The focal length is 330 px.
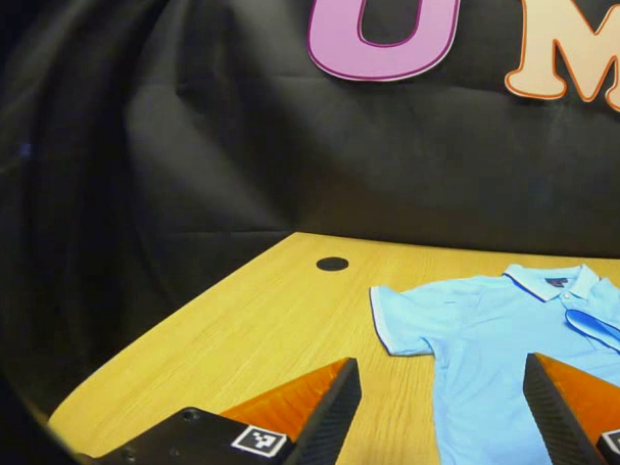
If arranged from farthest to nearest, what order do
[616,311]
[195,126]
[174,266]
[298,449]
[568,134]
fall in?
[174,266], [195,126], [568,134], [616,311], [298,449]

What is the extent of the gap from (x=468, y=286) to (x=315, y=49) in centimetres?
53.4

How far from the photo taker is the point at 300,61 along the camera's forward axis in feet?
1.769

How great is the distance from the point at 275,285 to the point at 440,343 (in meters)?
0.246

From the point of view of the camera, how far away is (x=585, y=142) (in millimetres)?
394

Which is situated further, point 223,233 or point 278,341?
point 223,233

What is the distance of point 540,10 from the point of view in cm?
33.9

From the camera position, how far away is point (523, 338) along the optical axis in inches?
11.14

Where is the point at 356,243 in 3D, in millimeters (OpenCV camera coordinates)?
(91, 25, 634)

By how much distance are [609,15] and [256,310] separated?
2.644 ft

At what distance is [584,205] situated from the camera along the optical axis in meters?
0.434

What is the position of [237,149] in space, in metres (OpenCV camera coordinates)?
(-0.158, -0.181, 0.640)

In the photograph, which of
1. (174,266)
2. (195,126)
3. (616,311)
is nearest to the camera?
(616,311)

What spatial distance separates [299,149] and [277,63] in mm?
197

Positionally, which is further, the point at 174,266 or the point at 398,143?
the point at 174,266

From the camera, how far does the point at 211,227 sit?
69.8cm

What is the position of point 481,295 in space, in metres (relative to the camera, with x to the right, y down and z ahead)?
(0.228, 0.103, 0.393)

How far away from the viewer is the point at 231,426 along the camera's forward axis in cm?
8.4

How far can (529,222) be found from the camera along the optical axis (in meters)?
0.494

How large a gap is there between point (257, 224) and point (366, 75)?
39.2 centimetres

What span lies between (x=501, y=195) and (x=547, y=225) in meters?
0.117

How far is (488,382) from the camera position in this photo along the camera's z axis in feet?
0.762

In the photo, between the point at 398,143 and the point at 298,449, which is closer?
the point at 298,449
